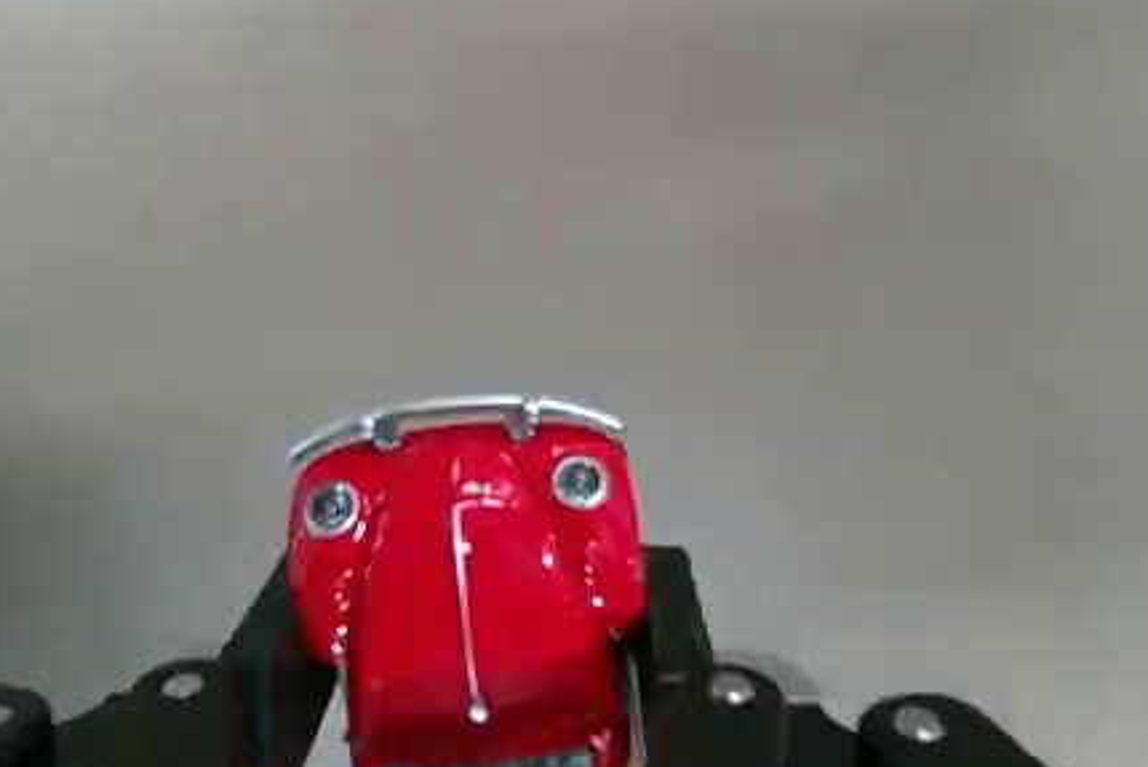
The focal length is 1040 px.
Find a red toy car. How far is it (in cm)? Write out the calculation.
Position in the image: (463, 530)
Edges: (311, 640), (618, 640)
Apparent size = 618 - 311 = 307 px
Physical size ≈ 3.8 cm
Distance from the camera = focal length · physical size / apparent size = 1040 · 3.8 / 307 = 12.9 cm
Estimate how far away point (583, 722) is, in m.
0.125
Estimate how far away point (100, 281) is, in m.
0.298
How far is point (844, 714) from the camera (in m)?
0.370
